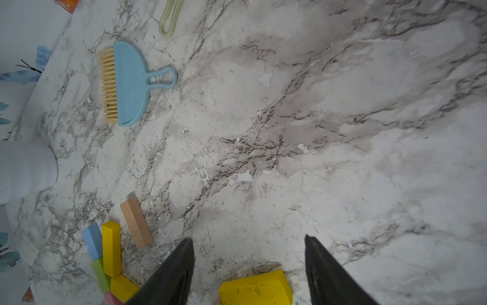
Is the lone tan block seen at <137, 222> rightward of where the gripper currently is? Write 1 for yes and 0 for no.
0

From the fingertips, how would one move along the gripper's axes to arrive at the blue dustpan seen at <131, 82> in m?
Left 0.176 m, then up 0.060 m, then forward 0.213 m.

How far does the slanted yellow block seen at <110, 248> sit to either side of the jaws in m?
Left 0.244 m.

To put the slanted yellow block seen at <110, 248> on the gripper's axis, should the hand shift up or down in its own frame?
Down.

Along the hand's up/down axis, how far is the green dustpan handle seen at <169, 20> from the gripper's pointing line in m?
Up 0.132 m.

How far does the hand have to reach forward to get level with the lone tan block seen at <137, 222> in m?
0.133 m.

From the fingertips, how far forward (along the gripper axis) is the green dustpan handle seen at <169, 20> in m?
0.216 m.

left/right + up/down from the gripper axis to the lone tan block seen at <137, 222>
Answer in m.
Left 0.174 m, then down 0.130 m.

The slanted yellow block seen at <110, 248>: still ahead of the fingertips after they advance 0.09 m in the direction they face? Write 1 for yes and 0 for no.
1

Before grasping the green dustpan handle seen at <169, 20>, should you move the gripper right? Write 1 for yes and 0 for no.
0

